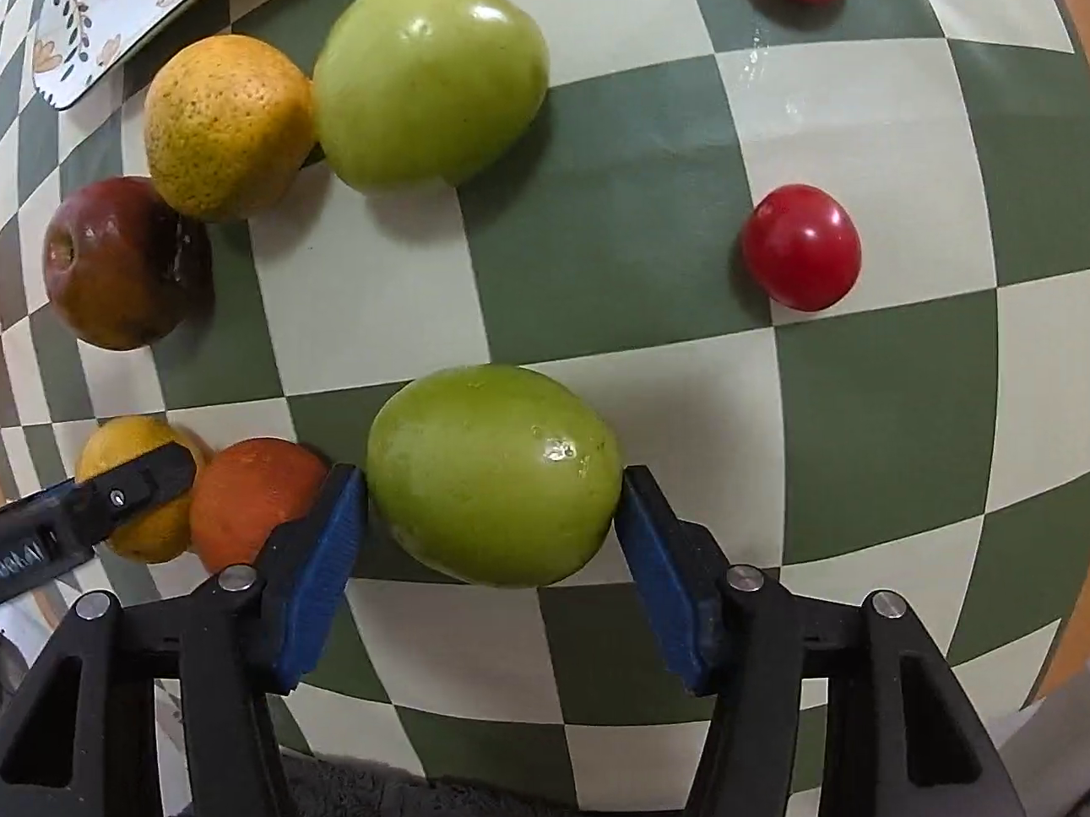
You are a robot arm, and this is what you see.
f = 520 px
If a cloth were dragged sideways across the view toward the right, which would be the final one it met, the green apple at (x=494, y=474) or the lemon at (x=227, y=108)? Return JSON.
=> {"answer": "the green apple"}
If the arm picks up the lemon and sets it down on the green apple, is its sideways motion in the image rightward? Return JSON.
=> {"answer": "yes"}
